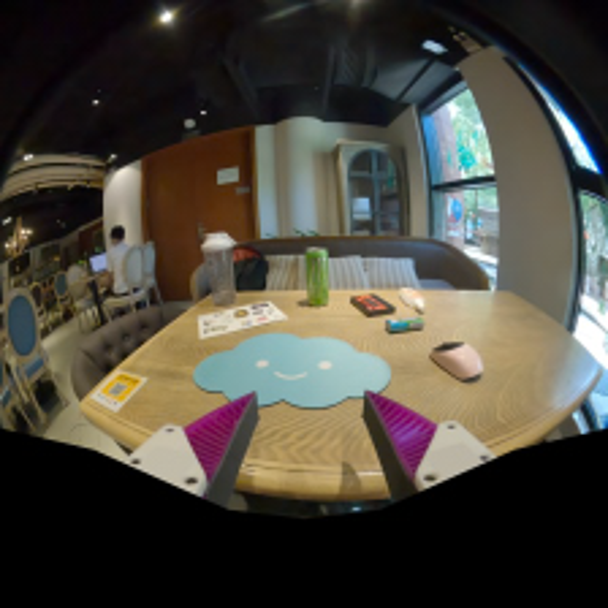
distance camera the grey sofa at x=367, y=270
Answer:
1.437m
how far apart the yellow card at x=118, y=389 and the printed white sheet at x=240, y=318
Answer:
0.350m
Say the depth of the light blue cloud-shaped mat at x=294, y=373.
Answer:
0.355m
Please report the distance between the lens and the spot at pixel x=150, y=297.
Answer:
3.024m
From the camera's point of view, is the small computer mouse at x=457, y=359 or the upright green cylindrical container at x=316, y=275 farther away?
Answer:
The upright green cylindrical container
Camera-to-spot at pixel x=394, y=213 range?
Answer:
2.654m
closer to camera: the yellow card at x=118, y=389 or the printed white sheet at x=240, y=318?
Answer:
The yellow card
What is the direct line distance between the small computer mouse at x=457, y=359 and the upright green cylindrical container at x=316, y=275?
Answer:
0.398m
